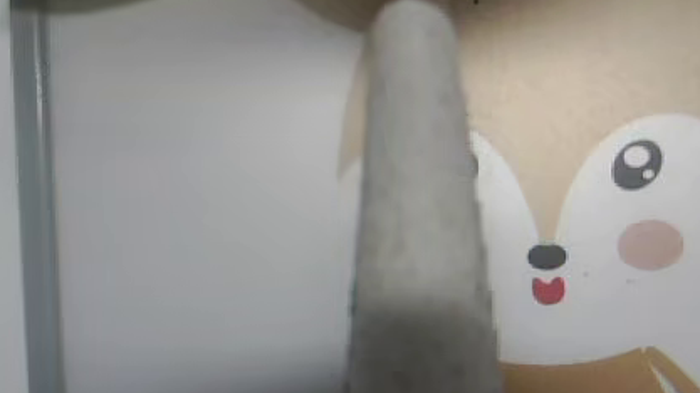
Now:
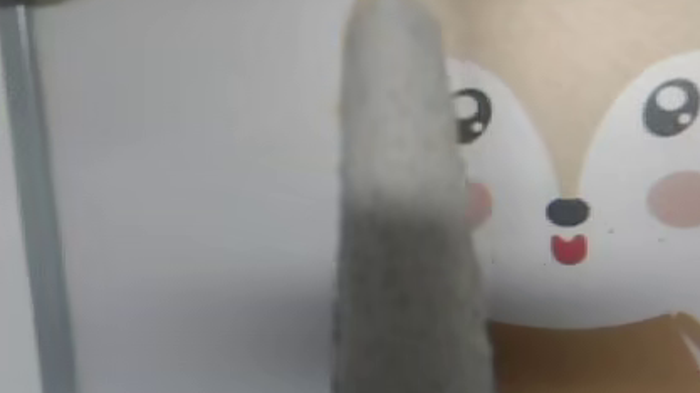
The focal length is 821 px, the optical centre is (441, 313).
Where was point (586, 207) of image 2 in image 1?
[564, 252]
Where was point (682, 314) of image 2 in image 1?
[651, 349]
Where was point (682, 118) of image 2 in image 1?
[646, 174]
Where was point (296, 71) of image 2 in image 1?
[297, 126]
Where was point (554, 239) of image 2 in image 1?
[535, 281]
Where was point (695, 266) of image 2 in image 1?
[661, 305]
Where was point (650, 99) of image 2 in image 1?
[618, 157]
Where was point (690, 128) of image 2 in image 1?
[653, 183]
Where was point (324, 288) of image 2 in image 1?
[319, 327]
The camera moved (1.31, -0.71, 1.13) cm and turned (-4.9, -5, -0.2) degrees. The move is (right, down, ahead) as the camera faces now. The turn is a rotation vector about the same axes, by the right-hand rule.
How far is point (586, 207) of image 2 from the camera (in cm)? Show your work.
Match in image 1: (564, 252)
Lens distortion: small
Without the rotation = (564, 252) rotated by (4.9, 5, 0.2) degrees = (640, 180)
Shift in x = 640 - 586 = 54 px
Pixels from centre = 640 - 441 = 199 px
Depth = (focal length · move right - pixels from centre · move ahead) / shift = (821 · 1.31 - 199 · 1.13) / 54 = (1075.51 - 224.87) / 54 = 850.64 / 54 = 15.8 cm
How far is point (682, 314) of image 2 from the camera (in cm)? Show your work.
Match in image 1: (651, 349)
Lens distortion: small
Without the rotation = (651, 349) rotated by (4.9, 5, 0.2) degrees = (729, 280)
Shift in x = 729 - 682 = 47 px
Pixels from centre = 729 - 441 = 288 px
Depth = (focal length · move right - pixels from centre · move ahead) / shift = (821 · 1.31 - 288 · 1.13) / 47 = (1075.51 - 325.44) / 47 = 750.07 / 47 = 16.0 cm
